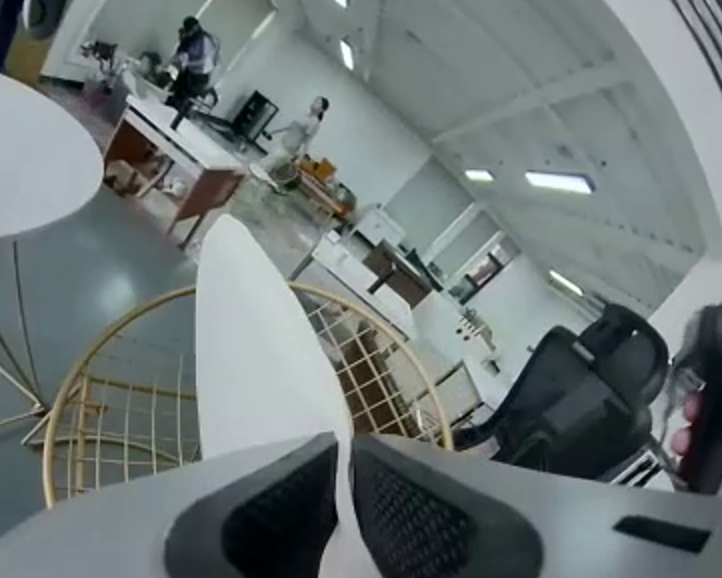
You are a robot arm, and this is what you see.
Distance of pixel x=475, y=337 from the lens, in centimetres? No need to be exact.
482 centimetres
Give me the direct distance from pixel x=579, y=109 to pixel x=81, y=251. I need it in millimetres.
3565 millimetres
